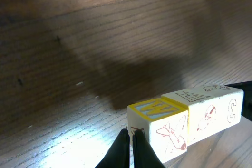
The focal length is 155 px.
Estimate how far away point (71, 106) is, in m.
0.12
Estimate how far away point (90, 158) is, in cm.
12.8
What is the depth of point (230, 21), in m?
0.21
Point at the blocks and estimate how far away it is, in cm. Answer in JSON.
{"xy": [187, 121], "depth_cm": 9.8}
